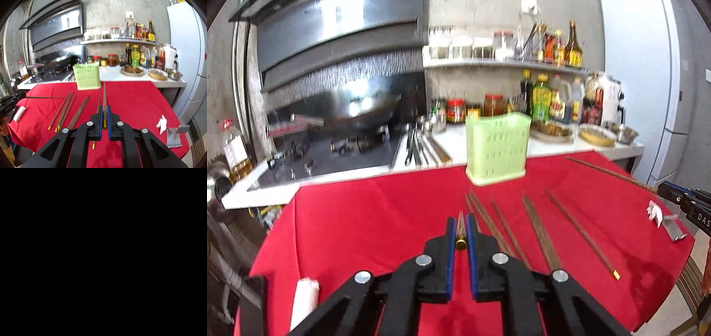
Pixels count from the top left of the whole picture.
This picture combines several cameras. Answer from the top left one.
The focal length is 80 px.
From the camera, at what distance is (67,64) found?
28.33 inches

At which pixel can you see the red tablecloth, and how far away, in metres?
(136,103), 0.326 metres

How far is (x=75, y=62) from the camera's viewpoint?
91.0 centimetres

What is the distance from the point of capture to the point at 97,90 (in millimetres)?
435

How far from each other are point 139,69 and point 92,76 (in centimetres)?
44.2

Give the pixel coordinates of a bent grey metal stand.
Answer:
(173, 137)

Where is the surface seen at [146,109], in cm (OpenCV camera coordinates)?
(17.4, 8.9, 28.6)

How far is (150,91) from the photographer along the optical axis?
394 millimetres

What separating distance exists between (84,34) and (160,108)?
85.4cm

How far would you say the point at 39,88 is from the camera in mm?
497

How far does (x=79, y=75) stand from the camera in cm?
40.7

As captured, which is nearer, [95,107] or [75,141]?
[75,141]

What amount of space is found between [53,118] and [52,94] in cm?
19.9

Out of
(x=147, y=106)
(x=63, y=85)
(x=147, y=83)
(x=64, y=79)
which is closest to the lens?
(x=147, y=106)

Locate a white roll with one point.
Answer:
(19,113)

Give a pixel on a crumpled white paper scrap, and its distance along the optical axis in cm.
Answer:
(161, 123), 19.2 cm

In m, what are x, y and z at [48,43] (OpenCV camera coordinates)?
(-0.742, -0.590, 0.743)

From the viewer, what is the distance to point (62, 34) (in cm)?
69.3

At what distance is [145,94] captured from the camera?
378mm

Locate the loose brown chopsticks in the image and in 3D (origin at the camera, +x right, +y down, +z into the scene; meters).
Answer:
[67,110], at (-0.156, 0.095, 0.308)

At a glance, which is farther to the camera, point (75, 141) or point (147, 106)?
point (147, 106)

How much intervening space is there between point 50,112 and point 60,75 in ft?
1.658
